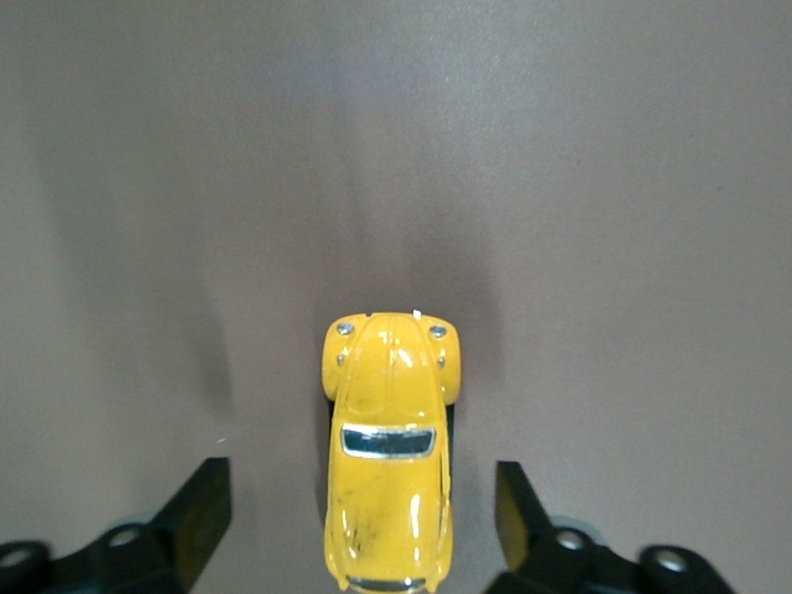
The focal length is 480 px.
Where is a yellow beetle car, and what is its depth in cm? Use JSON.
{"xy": [391, 370], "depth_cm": 15.7}
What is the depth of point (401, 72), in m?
0.17
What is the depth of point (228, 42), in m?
0.17
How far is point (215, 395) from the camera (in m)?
0.18
